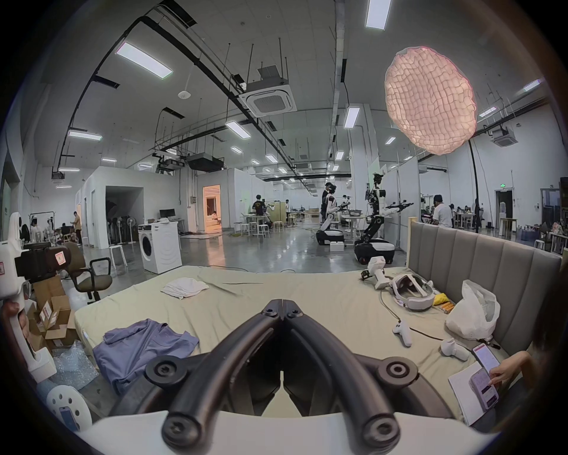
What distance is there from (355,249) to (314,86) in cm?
549.6

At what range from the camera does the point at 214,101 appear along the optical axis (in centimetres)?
479.4

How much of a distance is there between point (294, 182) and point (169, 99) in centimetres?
665.2

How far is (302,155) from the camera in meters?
8.44

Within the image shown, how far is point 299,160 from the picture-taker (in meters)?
8.51

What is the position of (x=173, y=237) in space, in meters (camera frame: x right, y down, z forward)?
(-1.956, 0.169, 2.561)

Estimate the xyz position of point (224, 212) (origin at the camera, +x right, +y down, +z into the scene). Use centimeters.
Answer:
(-283.6, -71.7, 769.2)

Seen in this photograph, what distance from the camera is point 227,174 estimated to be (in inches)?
295.52

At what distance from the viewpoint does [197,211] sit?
25.561 feet

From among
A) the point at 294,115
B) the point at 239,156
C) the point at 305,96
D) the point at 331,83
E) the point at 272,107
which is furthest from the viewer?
the point at 239,156

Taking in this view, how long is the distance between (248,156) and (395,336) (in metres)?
8.88

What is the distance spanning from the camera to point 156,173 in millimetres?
6216

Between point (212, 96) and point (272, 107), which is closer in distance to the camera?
point (272, 107)

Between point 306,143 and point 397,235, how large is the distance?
23.435 feet

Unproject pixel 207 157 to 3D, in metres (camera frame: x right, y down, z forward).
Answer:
(-3.270, -3.018, 6.308)

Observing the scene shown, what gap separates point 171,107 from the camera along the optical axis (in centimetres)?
445.0

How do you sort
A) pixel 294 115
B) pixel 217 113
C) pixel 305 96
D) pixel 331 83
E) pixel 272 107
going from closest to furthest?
pixel 272 107 → pixel 331 83 → pixel 305 96 → pixel 217 113 → pixel 294 115

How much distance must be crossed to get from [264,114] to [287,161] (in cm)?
489.6

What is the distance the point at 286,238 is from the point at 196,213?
5.10 meters

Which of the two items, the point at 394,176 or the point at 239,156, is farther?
the point at 239,156

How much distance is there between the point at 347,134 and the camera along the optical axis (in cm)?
600.7

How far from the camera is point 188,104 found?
15.144 ft

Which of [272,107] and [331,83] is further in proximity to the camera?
[331,83]
